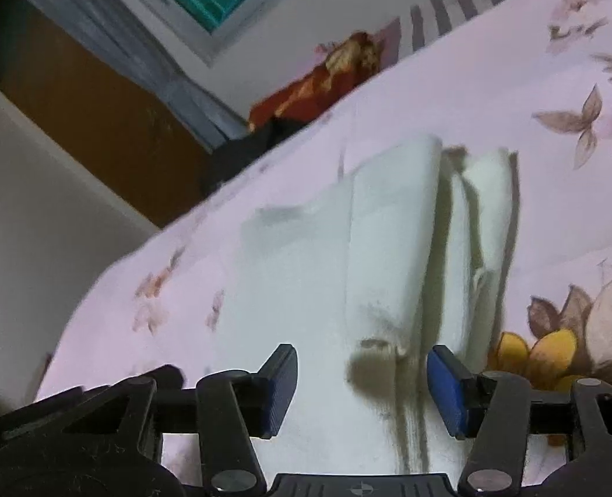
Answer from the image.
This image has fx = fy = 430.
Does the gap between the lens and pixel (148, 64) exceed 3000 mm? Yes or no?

No

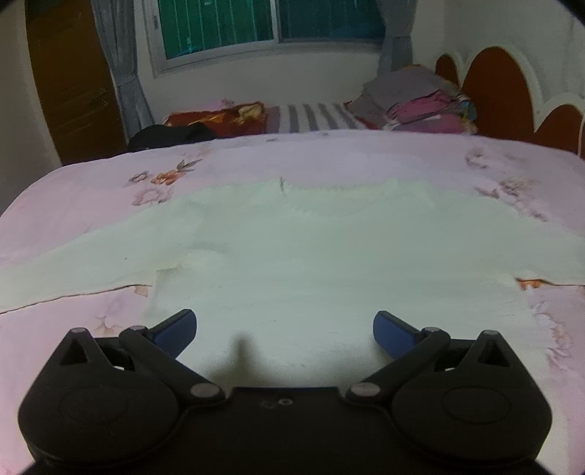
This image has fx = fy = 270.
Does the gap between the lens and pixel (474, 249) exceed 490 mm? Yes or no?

No

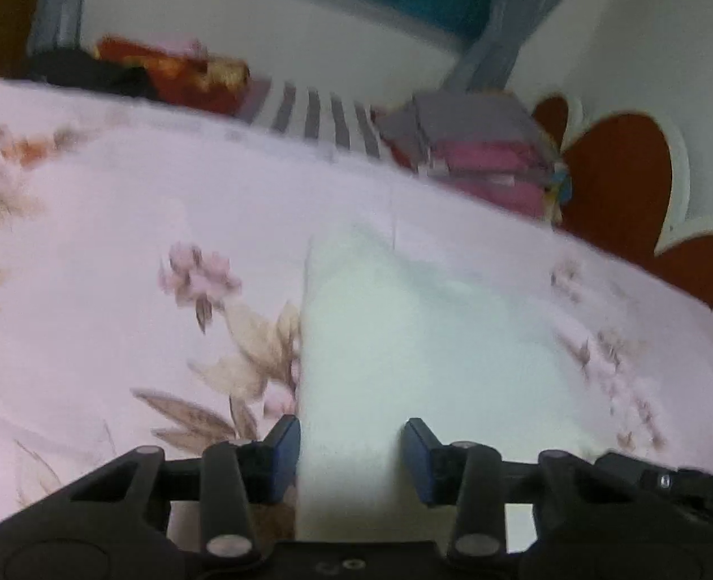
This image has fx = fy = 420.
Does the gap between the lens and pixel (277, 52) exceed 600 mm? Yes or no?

Yes

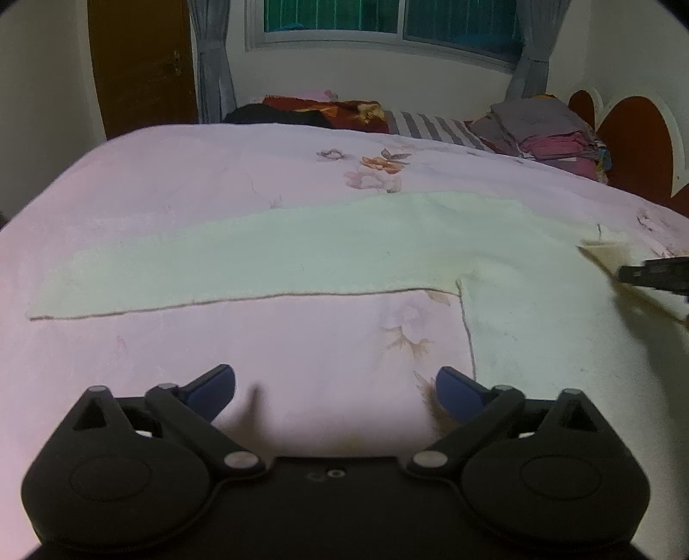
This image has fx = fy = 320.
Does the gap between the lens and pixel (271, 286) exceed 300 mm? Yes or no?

No

